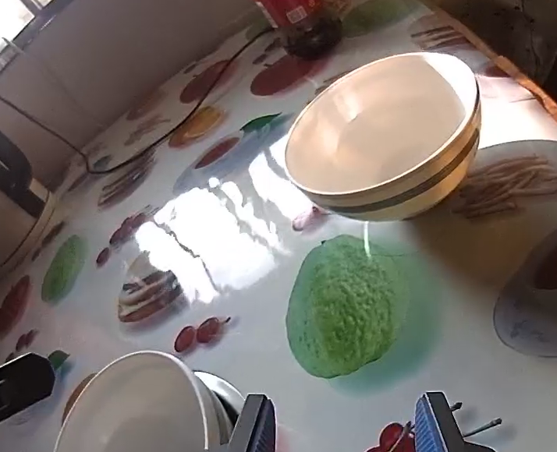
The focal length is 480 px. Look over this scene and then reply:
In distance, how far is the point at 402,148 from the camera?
0.903 ft

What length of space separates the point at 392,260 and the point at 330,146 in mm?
76

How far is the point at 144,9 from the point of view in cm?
65.3

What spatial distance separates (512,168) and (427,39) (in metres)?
0.185

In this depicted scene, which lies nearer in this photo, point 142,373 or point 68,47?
point 142,373

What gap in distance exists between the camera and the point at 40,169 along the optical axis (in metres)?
0.775

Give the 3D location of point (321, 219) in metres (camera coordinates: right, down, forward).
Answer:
(0.027, -0.004, 0.311)

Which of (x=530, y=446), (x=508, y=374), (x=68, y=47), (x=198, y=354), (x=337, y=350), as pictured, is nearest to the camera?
(x=530, y=446)

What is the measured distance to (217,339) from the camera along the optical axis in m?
0.299

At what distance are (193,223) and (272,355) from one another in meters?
0.169

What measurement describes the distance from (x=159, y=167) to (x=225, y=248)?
20.1 cm

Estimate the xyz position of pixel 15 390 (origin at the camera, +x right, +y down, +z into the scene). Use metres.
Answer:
(-0.103, 0.058, 0.156)

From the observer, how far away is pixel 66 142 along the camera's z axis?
0.753 metres

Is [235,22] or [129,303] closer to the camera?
[129,303]

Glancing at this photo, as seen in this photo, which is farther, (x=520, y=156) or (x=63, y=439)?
(x=520, y=156)

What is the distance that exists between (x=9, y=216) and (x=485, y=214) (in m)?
0.614

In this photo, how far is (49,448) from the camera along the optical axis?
1.103ft

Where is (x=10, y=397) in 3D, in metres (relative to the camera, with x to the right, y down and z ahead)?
(-0.104, 0.060, 0.153)

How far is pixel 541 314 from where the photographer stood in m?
0.189

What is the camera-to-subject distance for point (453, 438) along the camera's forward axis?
0.302 feet

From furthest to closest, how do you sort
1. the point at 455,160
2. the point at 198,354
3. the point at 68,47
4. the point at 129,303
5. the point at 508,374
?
1. the point at 68,47
2. the point at 129,303
3. the point at 198,354
4. the point at 455,160
5. the point at 508,374

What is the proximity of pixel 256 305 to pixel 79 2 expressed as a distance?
591 millimetres

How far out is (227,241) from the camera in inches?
14.01
